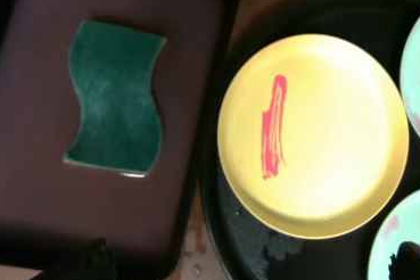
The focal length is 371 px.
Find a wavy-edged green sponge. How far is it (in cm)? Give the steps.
Position in the image: (116, 98)
Edge pixels: (112, 169), (118, 25)
Size in the image = sqrt((118 - 112)^2 + (169 - 25)^2) = 144 px
True size ≈ 11.5 cm
Distance from the camera = focal length * true size / size in the image = 371 * 11.5 / 144 = 29.6 cm
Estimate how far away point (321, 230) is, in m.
0.338
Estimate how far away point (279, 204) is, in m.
0.341
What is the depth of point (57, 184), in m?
0.303
